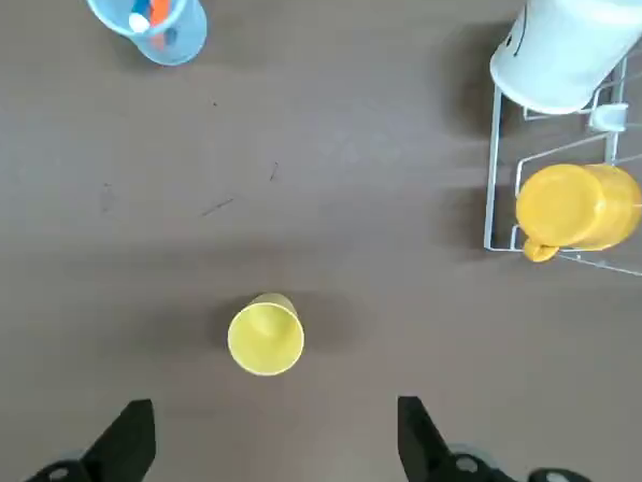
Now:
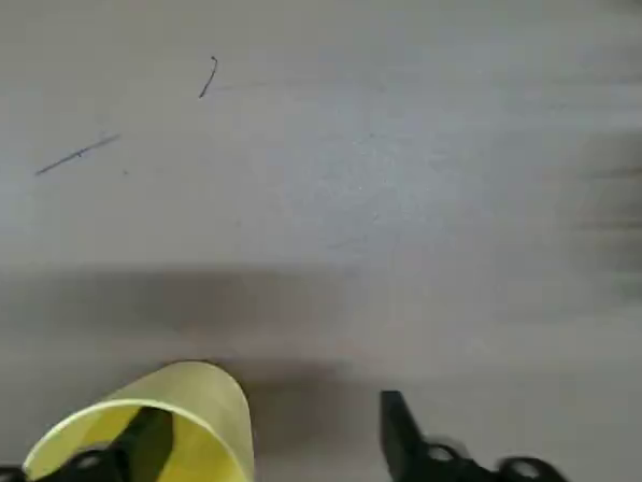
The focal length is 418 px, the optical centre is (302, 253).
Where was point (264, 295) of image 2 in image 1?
[300, 263]
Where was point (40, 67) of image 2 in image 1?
[203, 170]
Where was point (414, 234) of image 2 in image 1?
[364, 235]
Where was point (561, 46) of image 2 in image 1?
[427, 152]
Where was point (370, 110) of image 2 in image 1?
[344, 183]
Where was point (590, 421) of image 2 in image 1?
[444, 314]
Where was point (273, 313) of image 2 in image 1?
[305, 271]
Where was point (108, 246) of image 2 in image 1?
[234, 245]
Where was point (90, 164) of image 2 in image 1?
[225, 210]
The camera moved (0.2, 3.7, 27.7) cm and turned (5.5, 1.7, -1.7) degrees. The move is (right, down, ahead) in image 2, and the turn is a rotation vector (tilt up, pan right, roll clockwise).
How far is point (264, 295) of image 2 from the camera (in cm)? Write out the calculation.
Same point in image 1: (300, 263)
Lens distortion: small
Without the rotation = (300, 263) rotated by (-5.5, -1.7, 1.7) degrees = (287, 303)
Parallax in x = 287 - 264 = 23 px
Pixels from centre = 287 - 302 = -15 px
Depth = (focal length · move right - pixels from centre · move ahead) / parallax = (418 · 0.2 - (-15) · 27.7) / 23 = (83.6 - (-415.5)) / 23 = 499.1 / 23 = 21.7 cm
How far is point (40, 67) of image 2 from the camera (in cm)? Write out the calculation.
Same point in image 1: (203, 170)
Lens distortion: small
Without the rotation = (203, 170) rotated by (-5.5, -1.7, 1.7) degrees = (193, 208)
Parallax in x = 193 - 40 = 153 px
Pixels from centre = 193 - 302 = -109 px
Depth = (focal length · move right - pixels from centre · move ahead) / parallax = (418 · 0.2 - (-109) · 27.7) / 153 = (83.6 - (-3019.3)) / 153 = 3102.9 / 153 = 20.3 cm
